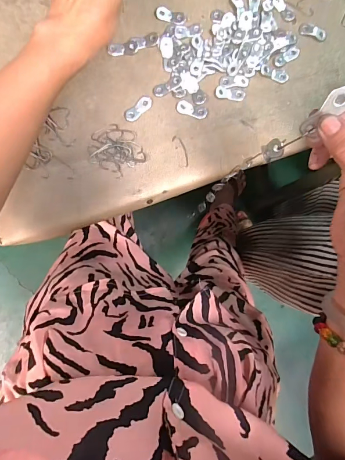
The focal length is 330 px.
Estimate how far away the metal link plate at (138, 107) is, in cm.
40.1
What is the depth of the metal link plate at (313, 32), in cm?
43.3
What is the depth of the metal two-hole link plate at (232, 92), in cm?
41.5
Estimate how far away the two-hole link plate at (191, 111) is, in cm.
40.8
